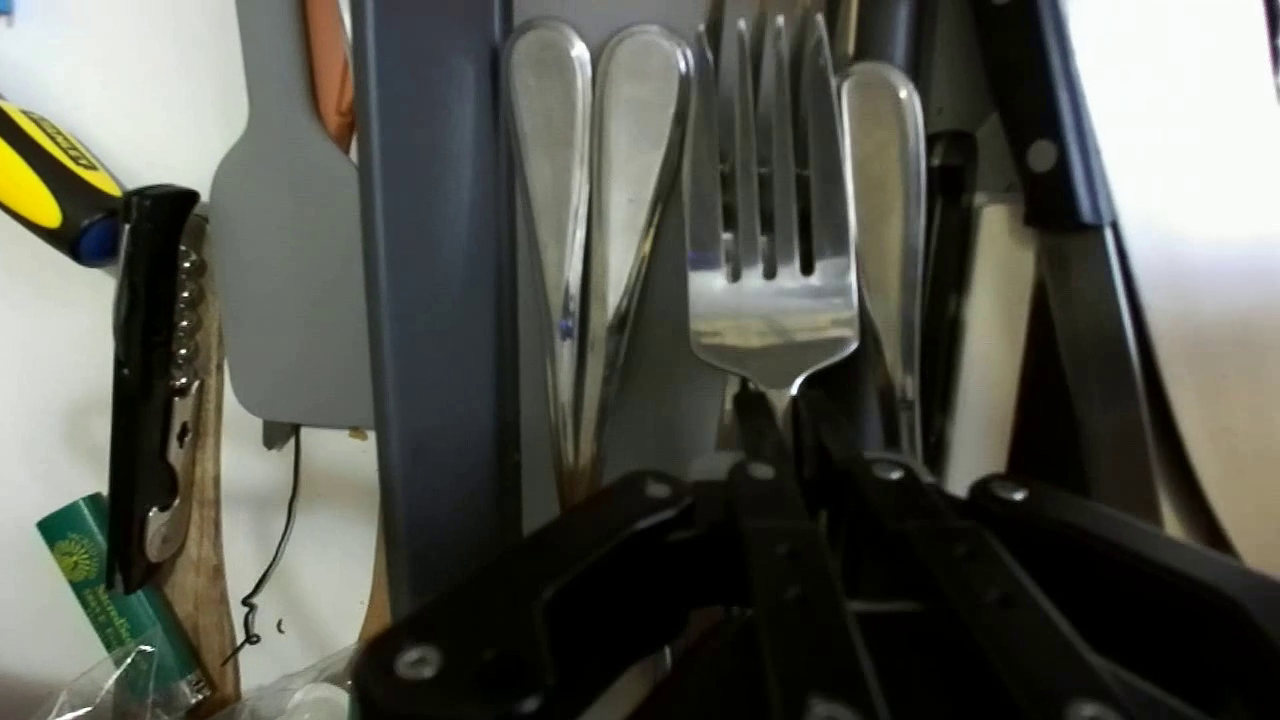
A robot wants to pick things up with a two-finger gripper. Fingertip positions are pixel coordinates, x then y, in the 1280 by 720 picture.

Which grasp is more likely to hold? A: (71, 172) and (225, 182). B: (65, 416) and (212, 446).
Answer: B

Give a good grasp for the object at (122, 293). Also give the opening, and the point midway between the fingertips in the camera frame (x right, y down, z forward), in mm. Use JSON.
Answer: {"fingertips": [[92, 388], [183, 411]], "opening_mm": 31, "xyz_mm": [-156, 11, 226]}

